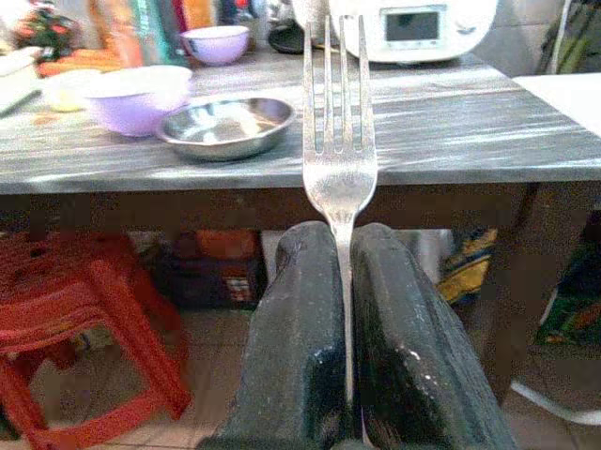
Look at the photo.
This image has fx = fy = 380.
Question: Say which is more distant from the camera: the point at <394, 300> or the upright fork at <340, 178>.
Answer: the upright fork at <340, 178>

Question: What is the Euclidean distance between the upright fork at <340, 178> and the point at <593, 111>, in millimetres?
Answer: about 496 millimetres

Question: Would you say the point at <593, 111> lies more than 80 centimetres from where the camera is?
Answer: no

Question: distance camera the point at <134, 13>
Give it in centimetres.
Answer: about 61.1 centimetres

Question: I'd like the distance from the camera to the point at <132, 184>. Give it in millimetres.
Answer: about 383 millimetres

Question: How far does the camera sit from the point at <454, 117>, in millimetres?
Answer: about 456 millimetres

